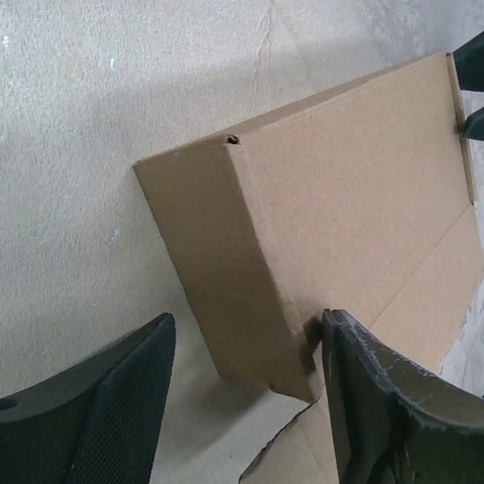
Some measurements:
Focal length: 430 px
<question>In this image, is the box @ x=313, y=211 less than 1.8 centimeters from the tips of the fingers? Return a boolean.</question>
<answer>False</answer>
